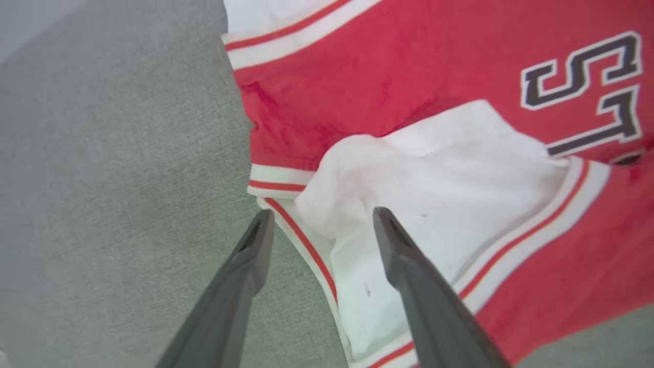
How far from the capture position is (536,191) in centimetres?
13.9

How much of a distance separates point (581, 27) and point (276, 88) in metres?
0.197

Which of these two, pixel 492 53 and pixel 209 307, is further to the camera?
pixel 492 53

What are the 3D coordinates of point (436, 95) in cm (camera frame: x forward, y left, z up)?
(14.6, -6.6, 4.8)

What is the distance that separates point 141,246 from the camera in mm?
164

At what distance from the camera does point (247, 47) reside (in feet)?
0.511

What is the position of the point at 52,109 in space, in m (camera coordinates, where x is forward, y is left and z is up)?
(0.179, 0.208, 0.052)

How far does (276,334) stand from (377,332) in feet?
0.205

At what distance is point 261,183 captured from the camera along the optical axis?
15.3cm

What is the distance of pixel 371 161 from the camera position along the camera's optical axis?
13.9 cm

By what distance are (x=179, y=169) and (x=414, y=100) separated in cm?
15.5

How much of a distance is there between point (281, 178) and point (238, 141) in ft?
0.126

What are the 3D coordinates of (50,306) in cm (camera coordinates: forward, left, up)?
(17.3, 20.6, -9.8)

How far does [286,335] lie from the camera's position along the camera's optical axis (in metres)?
0.154

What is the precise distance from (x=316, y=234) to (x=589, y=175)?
0.541 feet

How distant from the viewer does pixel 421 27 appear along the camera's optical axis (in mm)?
150

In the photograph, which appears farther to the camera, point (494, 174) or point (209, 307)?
point (494, 174)

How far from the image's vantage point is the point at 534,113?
0.141m

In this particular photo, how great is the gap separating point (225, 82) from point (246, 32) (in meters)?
0.034

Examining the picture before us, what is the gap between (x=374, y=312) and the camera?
14.3cm
